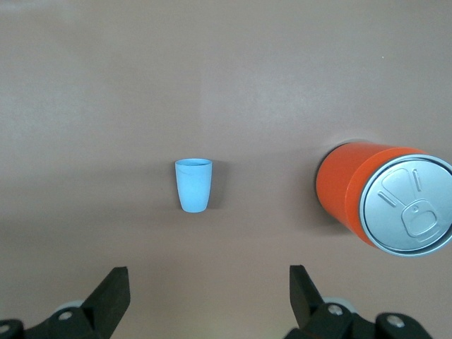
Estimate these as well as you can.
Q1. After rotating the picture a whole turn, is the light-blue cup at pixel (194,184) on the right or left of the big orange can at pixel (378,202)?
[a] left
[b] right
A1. a

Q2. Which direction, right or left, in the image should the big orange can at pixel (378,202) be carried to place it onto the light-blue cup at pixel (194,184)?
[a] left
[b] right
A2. a

